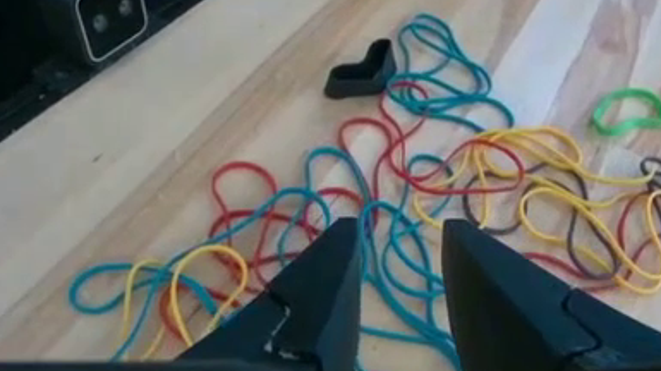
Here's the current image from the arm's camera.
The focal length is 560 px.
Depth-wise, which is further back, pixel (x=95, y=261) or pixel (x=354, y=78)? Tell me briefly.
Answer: Farther: pixel (x=354, y=78)
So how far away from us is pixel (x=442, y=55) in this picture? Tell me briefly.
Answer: 14.6 in or so.
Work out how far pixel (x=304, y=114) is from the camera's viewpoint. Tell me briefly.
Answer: 12.7 in, roughly.
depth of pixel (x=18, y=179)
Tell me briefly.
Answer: It's 10.7 in away.
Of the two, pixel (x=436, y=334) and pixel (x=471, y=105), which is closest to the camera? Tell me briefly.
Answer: Pixel (x=436, y=334), by the look of it.
